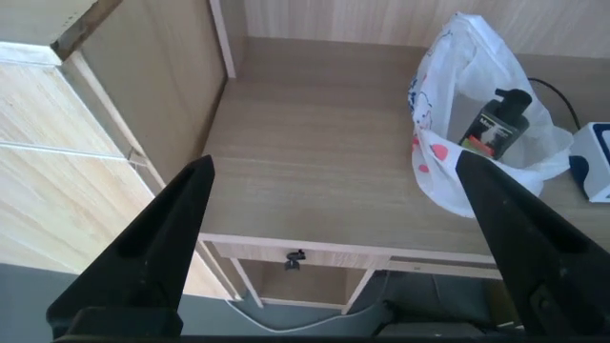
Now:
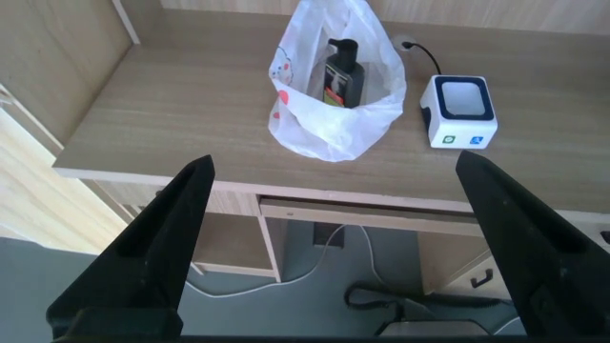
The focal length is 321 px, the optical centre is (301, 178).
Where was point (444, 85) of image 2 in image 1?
[604, 133]
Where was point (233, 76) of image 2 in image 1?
[348, 117]
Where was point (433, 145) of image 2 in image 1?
[592, 199]
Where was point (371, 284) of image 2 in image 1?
[438, 315]
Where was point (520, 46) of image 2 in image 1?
out of view
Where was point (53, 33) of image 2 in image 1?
[176, 79]
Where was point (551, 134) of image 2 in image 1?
out of view
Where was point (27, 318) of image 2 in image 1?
out of view
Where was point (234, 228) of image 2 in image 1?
hidden
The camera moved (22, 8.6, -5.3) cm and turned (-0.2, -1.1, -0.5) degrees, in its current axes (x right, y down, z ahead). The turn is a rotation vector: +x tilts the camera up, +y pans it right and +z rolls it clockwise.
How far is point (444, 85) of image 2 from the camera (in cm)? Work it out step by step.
Match in image 1: (604, 133)
Lens distortion: small
With the camera's turn undone = (604, 133) rotated by (0.2, 1.1, 0.5) degrees = (616, 134)
Shift in x = 616 − 444 = 172 px
Pixels from centre = 616 − 301 = 315 px
Depth = (focal length × move right − pixels from centre × move ahead) ÷ shift = (321 × 22 − 315 × (-5.3)) ÷ 172 = (7062 − (-1669.5)) ÷ 172 = 8731.5 ÷ 172 = 50.8 cm
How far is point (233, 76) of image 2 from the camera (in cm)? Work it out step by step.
Match in image 1: (348, 117)
Lens distortion: small
With the camera's turn undone = (348, 117) rotated by (0.2, 1.1, 0.5) degrees = (355, 116)
Shift in x = 355 − 233 = 122 px
Pixels from centre = 355 − 301 = 54 px
Depth = (focal length × move right − pixels from centre × move ahead) ÷ shift = (321 × 22 − 54 × (-5.3)) ÷ 122 = (7062 − (-286.2)) ÷ 122 = 7348.2 ÷ 122 = 60.2 cm
